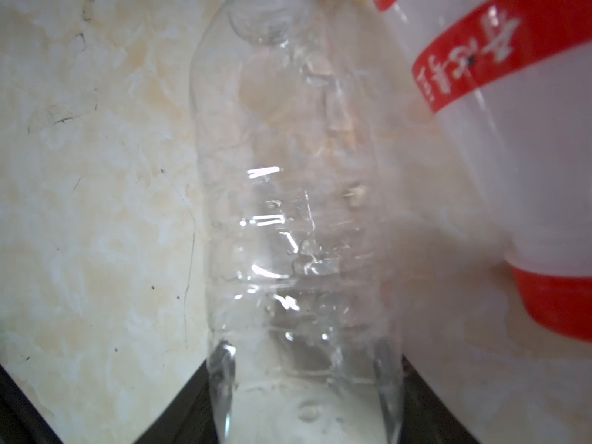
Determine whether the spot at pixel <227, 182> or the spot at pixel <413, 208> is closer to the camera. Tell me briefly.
The spot at pixel <413, 208>.

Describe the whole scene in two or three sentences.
A transparent ribbed plastic bottle lies on a cream, marbled surface marked with a few dark hairs or specks. To its right is a white container with a red band bearing white characters and a red part at its lower end. Dark parts, probably the gripper's, show along the bottom edge.

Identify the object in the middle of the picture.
It is a clear plastic bottle.

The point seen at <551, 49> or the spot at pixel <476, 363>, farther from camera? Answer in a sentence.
My answer is the spot at pixel <476, 363>.

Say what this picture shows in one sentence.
A clear, empty-looking plastic bottle lies on a cream marbled surface next to a white and red container.

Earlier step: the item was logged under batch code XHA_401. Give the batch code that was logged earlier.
XHA_401

